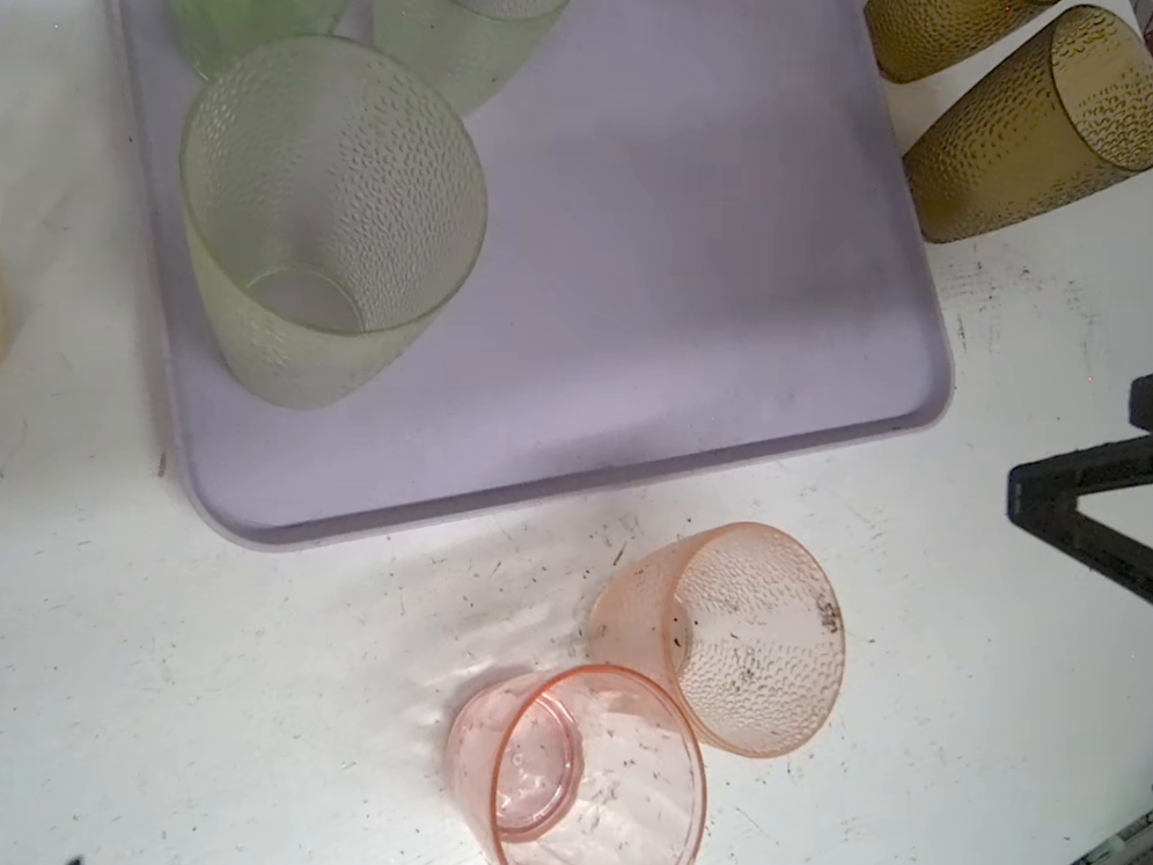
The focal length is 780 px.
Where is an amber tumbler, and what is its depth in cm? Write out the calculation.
Position in the image: (1056, 129)
Opposite edges: (1001, 63), (1063, 204)
Apparent size = √((1063 − 1001)² + (204 − 63)²) = 154 px
Physical size ≈ 6.7 cm
Depth = focal length × physical size ÷ apparent size = 780 × 6.7 ÷ 154 = 33.9 cm
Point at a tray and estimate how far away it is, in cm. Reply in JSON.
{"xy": [693, 312], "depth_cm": 37.2}
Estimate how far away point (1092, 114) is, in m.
0.382
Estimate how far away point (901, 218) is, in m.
0.419
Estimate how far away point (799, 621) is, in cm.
29.2
